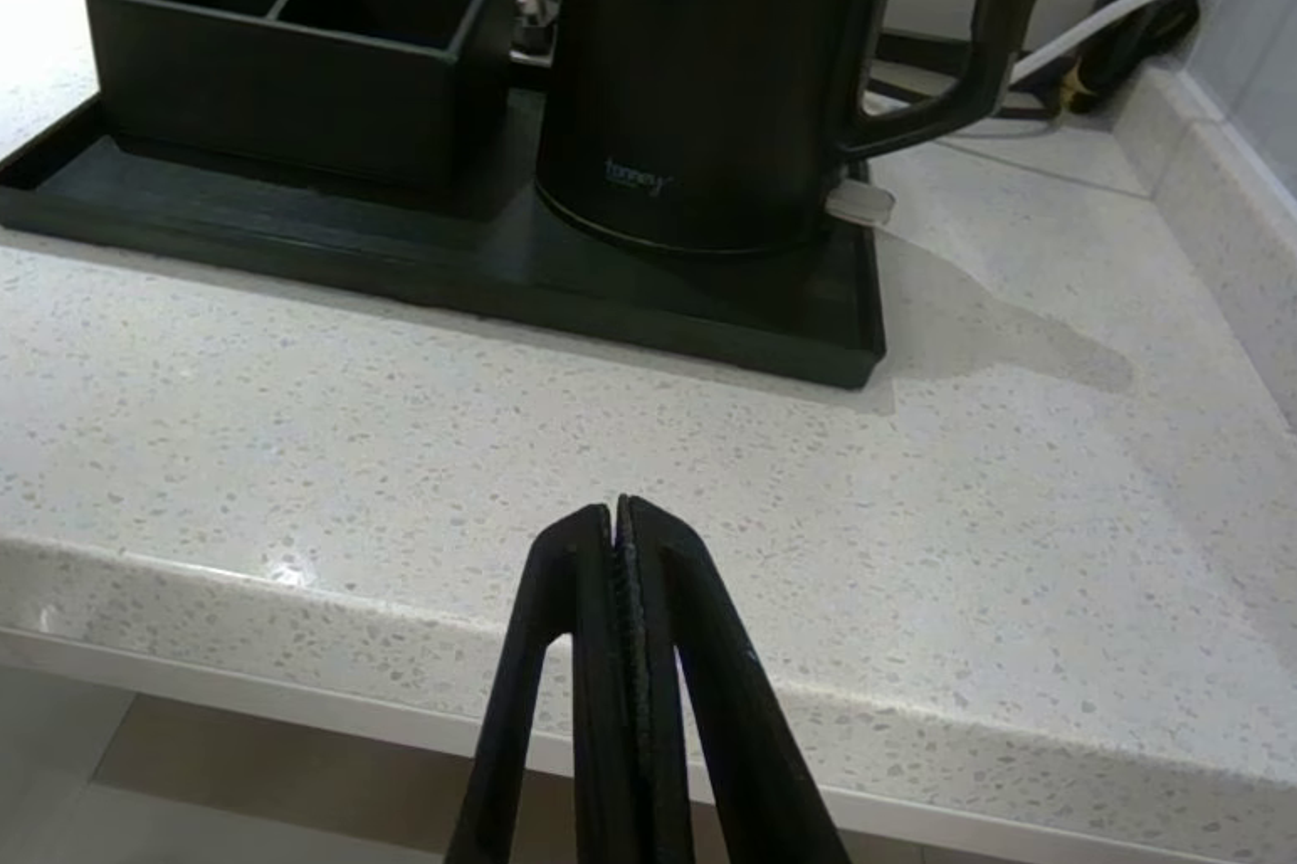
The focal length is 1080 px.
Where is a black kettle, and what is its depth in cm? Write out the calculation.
Position in the image: (713, 121)
Opposite edges: (545, 114), (988, 114)
Span in pixels = 988 - 545 = 443 px
Actual span ≈ 18.0 cm
Depth = focal length × actual span / span in pixels = 1080 × 18.0 / 443 = 43.9 cm
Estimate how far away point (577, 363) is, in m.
0.392
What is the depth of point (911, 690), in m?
0.297
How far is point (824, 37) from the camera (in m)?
0.404
